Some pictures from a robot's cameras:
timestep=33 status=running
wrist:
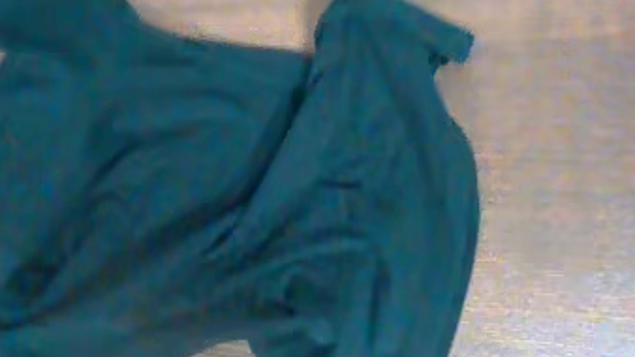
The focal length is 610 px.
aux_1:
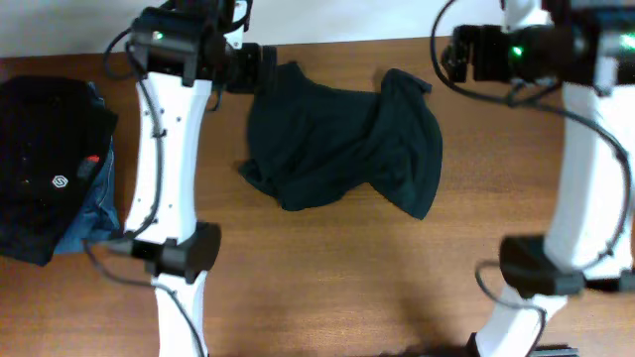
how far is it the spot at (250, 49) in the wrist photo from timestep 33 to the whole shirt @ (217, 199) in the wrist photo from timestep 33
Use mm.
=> 130 millimetres.
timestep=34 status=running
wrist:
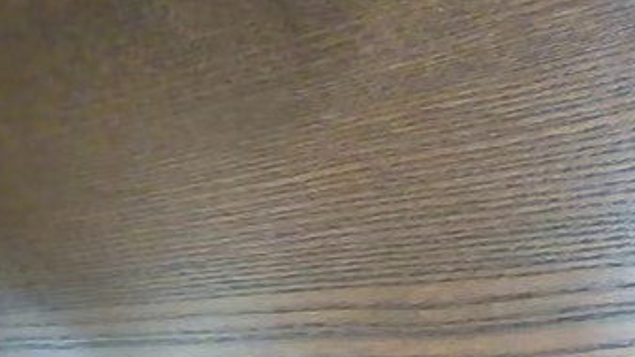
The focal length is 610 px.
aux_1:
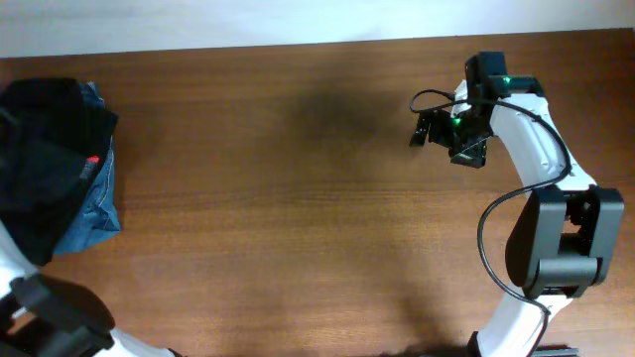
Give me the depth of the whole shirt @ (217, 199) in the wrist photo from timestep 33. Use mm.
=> 488 millimetres.
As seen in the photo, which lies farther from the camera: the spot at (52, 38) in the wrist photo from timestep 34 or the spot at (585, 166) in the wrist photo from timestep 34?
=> The spot at (52, 38) in the wrist photo from timestep 34.
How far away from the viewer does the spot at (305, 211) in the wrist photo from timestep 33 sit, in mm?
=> 479 millimetres.
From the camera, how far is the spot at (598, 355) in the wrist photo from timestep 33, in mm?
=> 430 millimetres.
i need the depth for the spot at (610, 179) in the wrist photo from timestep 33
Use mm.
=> 449 millimetres.
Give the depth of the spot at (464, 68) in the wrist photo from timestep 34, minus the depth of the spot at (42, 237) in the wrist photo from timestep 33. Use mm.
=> -343 millimetres.
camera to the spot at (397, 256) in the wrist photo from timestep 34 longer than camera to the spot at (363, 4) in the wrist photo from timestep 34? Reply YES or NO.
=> YES.
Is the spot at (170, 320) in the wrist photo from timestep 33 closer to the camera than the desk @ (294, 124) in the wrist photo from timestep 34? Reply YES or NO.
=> NO.
